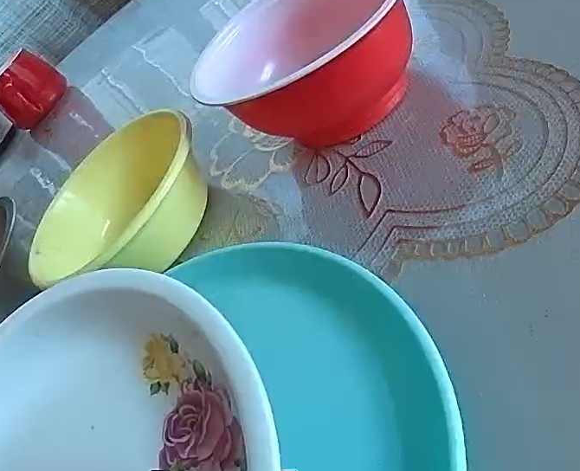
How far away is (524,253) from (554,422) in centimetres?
5.9

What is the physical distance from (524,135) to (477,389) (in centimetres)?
10.7

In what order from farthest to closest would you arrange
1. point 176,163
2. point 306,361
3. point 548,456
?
point 176,163
point 306,361
point 548,456

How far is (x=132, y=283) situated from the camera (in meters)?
0.16

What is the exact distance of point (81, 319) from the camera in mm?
168

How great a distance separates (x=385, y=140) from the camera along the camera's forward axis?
0.24 metres

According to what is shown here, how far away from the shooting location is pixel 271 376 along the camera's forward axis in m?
0.19

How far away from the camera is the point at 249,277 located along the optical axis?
21.8 cm

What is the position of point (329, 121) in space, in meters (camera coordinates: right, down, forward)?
(0.018, -0.050, 0.232)

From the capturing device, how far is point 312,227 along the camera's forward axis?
0.752ft

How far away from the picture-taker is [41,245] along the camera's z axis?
28.0cm

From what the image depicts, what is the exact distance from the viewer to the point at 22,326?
0.17 meters

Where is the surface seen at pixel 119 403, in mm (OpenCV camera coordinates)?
(-55, 53, 158)

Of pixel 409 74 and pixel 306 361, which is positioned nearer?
pixel 306 361

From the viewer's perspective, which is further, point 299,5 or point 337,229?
point 299,5

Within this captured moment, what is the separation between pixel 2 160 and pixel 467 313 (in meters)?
0.68

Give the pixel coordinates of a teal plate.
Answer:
[364, 390]

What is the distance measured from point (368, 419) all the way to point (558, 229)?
0.299 feet
